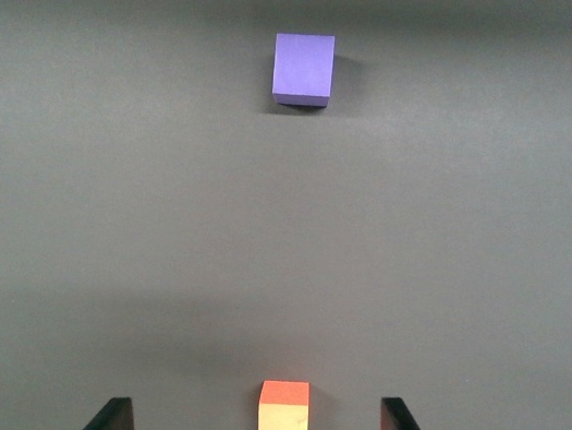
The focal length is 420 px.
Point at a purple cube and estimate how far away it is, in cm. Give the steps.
Position in the image: (303, 67)
Opposite edges: (274, 68), (332, 72)
Apparent size = √((332 − 274)² + (72 − 68)²) = 58 px
Real size ≈ 6.2 cm
Depth = focal length × real size / apparent size = 420 × 6.2 / 58 = 44.9 cm
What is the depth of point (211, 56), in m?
0.497
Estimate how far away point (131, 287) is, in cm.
55.5
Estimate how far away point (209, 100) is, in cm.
50.6
